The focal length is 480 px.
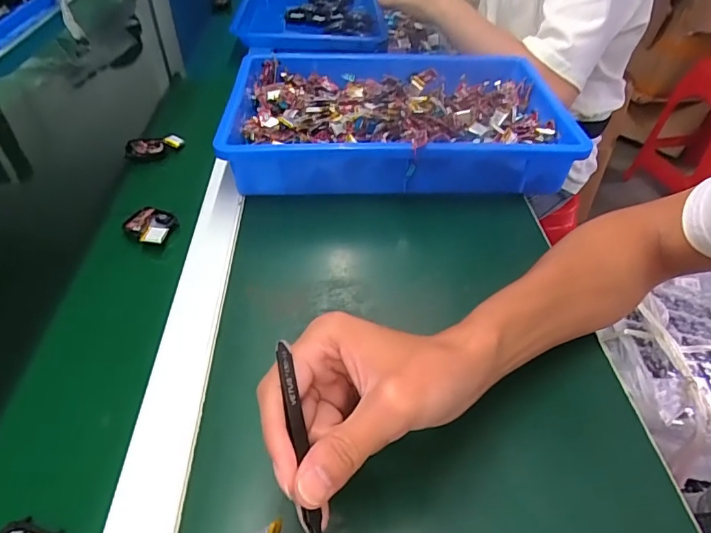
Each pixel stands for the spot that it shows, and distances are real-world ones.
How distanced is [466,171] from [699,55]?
1526 millimetres

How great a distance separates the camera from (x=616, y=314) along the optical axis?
365 mm

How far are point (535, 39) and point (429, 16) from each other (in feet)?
0.598

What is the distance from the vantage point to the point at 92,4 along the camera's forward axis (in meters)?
1.076

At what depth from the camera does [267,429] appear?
233 millimetres

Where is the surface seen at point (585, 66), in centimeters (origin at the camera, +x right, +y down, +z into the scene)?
(31.6, -27.5, 66.2)

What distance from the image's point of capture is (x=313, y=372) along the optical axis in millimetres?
249

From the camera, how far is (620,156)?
1.688 metres

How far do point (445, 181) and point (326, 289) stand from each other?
0.568 ft

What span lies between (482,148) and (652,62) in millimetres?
1470

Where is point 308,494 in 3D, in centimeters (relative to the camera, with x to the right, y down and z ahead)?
(-2.1, 9.9, 20.9)

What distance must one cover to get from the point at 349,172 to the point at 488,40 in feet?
1.724

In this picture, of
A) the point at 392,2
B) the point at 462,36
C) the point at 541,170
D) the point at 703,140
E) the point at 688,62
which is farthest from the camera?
the point at 703,140

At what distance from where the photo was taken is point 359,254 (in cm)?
45.3

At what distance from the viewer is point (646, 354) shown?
26.52 inches

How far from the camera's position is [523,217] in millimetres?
501

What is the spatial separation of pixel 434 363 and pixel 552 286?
128mm

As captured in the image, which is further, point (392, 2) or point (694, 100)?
point (694, 100)

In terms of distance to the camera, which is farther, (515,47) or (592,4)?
(515,47)

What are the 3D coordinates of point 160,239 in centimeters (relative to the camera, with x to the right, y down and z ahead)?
(-17.8, -2.5, 44.3)

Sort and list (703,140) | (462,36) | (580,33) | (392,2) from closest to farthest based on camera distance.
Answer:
(580,33) < (392,2) < (462,36) < (703,140)

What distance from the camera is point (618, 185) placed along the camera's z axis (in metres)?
1.730
